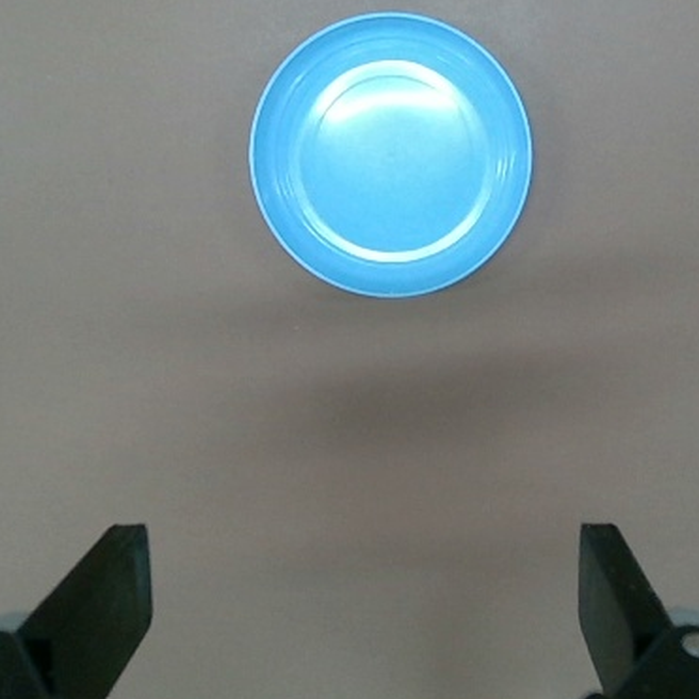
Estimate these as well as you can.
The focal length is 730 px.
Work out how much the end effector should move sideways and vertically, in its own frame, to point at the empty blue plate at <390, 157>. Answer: left by 6 millimeters / up by 107 millimeters
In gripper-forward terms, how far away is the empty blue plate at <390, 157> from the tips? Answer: 377 millimeters
